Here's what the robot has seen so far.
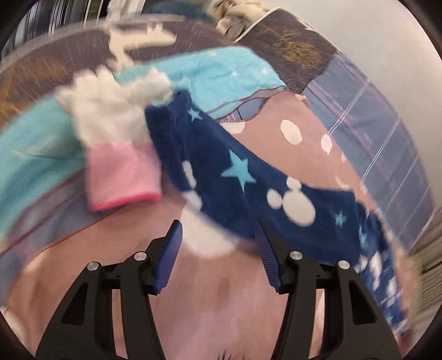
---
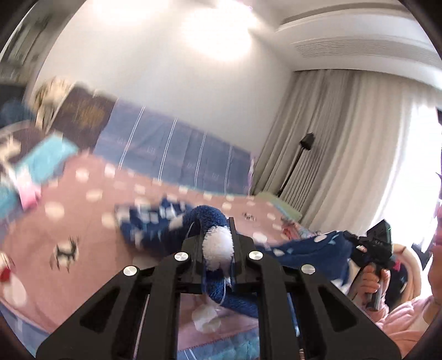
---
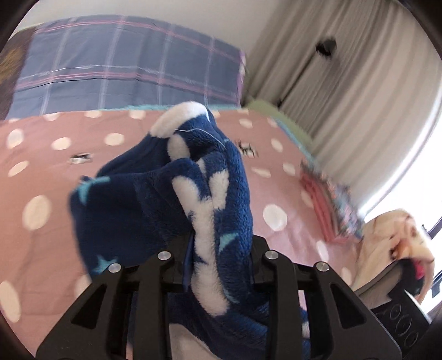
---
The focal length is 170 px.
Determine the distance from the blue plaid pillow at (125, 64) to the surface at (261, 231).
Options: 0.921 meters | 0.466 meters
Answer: 0.921 meters
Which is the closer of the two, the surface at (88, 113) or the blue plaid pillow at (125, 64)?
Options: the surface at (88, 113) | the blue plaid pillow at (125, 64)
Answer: the surface at (88, 113)
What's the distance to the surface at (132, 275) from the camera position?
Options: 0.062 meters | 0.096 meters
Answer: 0.062 meters
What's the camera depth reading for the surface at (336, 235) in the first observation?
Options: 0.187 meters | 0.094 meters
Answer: 0.187 meters
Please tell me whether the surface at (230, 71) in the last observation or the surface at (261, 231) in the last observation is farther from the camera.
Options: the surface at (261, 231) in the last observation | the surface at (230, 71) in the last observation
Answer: the surface at (230, 71) in the last observation
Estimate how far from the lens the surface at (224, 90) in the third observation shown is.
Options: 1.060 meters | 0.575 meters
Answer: 1.060 meters
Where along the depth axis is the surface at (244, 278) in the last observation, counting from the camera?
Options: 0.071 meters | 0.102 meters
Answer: 0.071 meters
